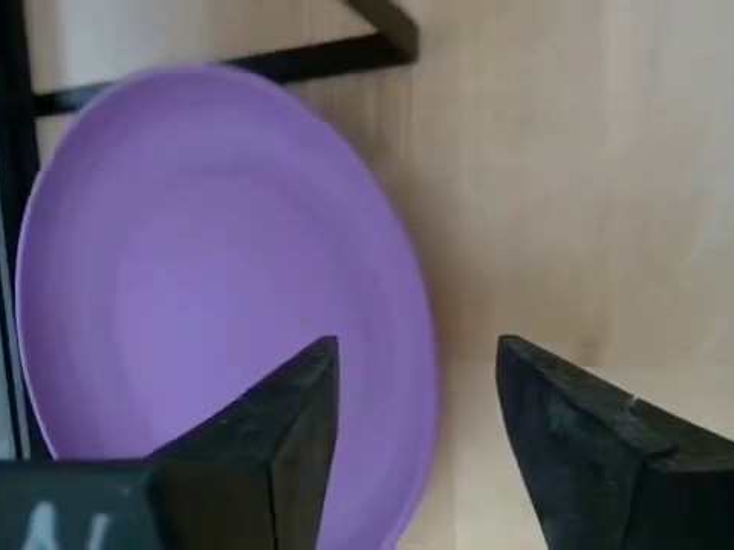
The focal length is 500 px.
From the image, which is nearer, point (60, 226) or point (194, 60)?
point (194, 60)

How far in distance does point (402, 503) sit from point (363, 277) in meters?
0.076

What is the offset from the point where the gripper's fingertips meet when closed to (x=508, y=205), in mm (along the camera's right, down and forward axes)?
(29, -41, 36)

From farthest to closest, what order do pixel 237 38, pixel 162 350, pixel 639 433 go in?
1. pixel 162 350
2. pixel 237 38
3. pixel 639 433

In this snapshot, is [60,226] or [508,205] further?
[60,226]

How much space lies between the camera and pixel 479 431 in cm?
15.7

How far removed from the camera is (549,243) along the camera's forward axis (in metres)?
0.141

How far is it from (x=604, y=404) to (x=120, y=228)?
20.9 centimetres

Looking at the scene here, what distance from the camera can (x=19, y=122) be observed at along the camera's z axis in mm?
246

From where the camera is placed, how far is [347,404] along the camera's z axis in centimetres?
17.4

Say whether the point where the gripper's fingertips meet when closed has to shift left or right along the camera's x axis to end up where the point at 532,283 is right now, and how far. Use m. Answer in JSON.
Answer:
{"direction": "right", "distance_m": 0.036}

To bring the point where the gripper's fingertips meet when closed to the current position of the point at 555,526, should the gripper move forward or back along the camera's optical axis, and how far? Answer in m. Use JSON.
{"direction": "back", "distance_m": 0.029}

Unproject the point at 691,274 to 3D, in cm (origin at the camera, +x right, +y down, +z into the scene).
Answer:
(8.4, 0.0, 12.6)

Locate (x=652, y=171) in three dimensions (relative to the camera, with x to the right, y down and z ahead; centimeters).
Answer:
(7.5, -2.7, 12.7)

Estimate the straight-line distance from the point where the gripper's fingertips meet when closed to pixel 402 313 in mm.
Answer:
49

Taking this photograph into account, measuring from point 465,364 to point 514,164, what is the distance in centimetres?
6.3

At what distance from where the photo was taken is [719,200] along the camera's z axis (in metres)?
0.121

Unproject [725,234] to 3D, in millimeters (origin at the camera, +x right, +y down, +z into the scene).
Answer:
(90, -10, 121)

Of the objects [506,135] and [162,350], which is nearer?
[506,135]

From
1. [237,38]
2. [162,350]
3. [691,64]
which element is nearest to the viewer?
[691,64]

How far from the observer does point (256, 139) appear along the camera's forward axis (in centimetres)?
17.8

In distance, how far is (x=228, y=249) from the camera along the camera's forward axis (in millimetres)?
196

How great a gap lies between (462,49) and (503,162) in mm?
36

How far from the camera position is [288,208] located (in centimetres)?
17.9

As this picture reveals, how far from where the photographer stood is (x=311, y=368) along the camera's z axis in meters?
0.087

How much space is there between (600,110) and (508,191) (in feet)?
0.104

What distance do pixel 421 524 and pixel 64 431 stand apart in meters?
0.165
